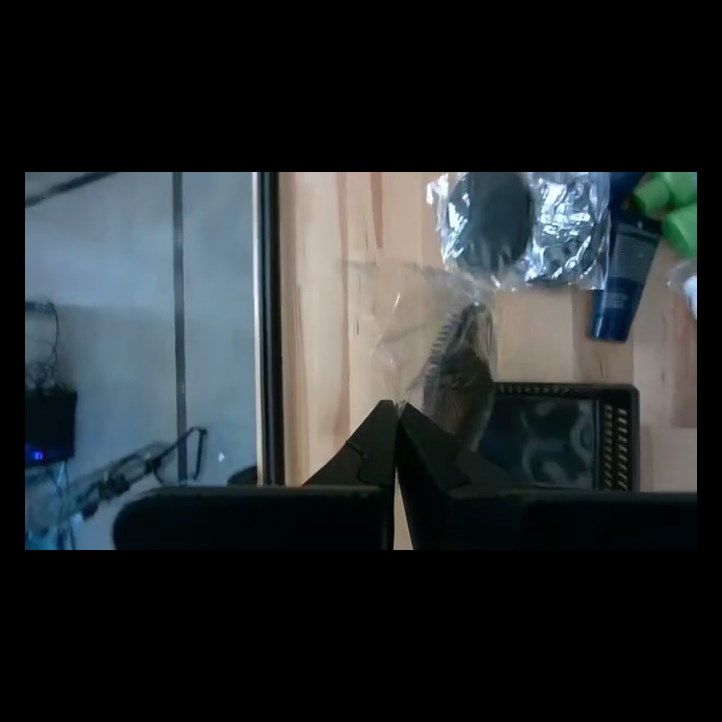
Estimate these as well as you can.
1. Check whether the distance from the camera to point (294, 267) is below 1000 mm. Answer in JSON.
{"answer": true}
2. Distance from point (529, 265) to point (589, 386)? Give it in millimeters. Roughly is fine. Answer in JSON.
{"answer_mm": 115}
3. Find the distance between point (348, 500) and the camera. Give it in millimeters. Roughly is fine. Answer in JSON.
{"answer_mm": 35}
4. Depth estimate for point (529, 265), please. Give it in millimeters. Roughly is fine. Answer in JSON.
{"answer_mm": 295}
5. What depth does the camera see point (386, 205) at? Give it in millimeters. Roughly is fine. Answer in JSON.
{"answer_mm": 371}
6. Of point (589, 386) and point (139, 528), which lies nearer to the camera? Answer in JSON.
{"answer": "point (139, 528)"}
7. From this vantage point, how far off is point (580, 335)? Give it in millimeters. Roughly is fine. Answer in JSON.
{"answer_mm": 294}
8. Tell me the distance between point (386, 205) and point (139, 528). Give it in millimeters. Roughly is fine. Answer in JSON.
{"answer_mm": 390}
